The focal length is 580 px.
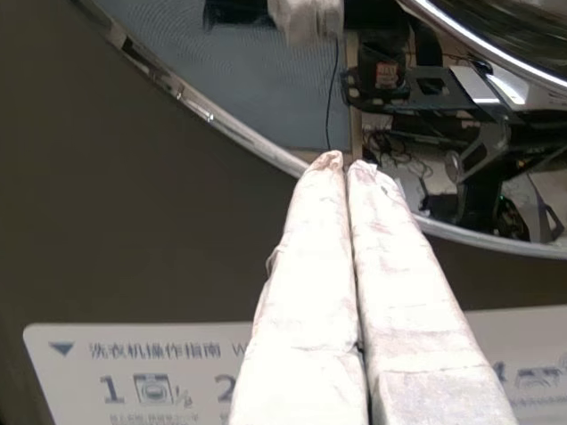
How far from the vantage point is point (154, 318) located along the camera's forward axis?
0.273 m

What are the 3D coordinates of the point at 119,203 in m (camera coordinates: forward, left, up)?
(0.249, 0.070, 0.004)

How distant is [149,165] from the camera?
0.242 meters

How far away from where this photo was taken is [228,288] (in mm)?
263

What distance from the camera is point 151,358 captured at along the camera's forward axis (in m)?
0.285

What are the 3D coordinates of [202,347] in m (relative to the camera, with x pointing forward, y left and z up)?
(0.280, 0.039, -0.065)

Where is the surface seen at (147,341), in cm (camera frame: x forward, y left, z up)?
(28.0, 6.5, -6.2)

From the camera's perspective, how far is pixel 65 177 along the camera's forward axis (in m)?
0.243

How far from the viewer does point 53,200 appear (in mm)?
249

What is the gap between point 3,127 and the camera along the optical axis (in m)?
0.233

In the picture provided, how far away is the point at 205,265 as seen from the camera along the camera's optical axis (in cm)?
25.8

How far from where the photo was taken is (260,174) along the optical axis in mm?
240
